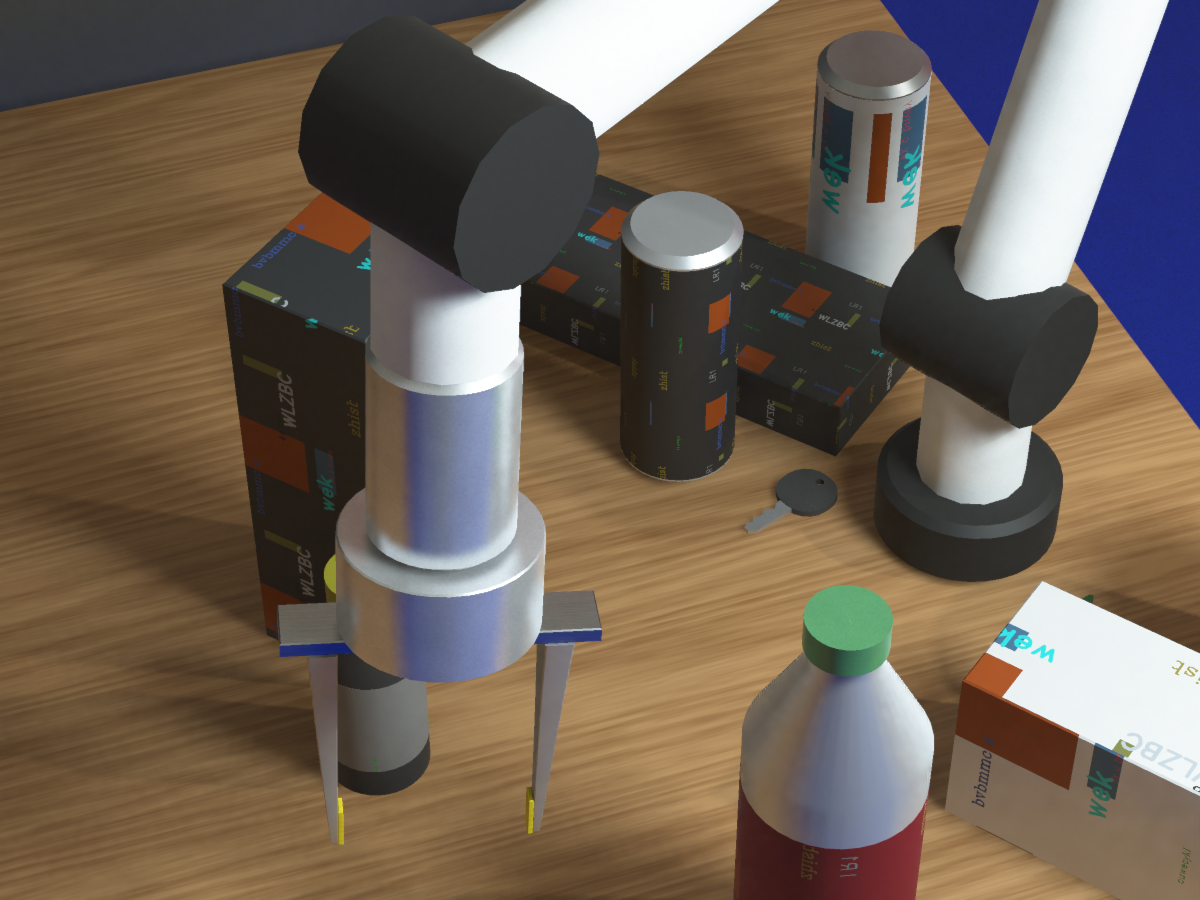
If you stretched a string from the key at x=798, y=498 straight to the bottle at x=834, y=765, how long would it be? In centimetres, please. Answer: 32.4 cm.
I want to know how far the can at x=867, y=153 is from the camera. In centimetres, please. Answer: 127.3 cm.
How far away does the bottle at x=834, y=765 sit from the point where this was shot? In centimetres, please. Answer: 93.1 cm.
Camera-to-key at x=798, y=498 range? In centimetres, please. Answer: 124.4 cm.
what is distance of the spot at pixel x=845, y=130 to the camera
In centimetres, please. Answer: 126.9 cm.
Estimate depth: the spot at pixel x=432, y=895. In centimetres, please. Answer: 108.6 cm.
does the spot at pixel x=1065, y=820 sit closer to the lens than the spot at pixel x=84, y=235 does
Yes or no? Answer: Yes.
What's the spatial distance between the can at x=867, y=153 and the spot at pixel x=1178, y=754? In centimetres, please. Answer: 36.2 cm.
